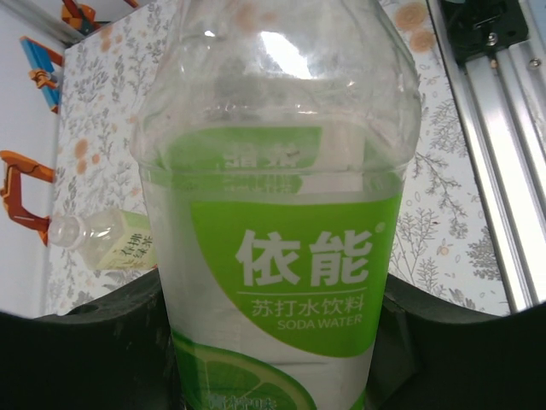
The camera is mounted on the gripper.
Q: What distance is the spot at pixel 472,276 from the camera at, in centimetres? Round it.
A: 34
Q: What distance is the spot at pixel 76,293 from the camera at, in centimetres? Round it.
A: 57
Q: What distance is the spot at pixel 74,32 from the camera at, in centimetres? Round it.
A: 78
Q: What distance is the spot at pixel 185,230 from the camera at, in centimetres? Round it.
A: 6
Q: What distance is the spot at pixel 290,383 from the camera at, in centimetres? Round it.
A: 8
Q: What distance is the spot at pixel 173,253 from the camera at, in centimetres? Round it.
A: 7
